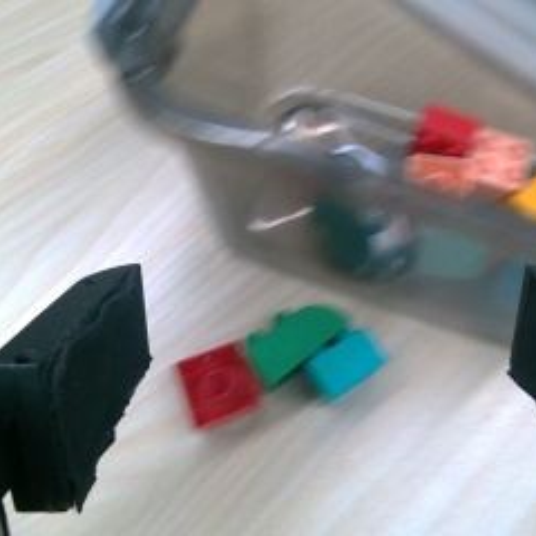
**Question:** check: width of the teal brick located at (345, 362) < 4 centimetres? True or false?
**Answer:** true

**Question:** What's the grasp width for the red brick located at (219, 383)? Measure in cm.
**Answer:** about 3.2 centimetres

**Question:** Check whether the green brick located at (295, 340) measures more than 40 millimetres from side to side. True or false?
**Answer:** false

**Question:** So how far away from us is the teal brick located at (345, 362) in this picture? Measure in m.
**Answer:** about 0.216 metres

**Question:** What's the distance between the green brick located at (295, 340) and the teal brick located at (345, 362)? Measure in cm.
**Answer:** about 2.4 centimetres

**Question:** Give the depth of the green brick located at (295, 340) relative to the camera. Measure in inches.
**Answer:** about 8.6 inches

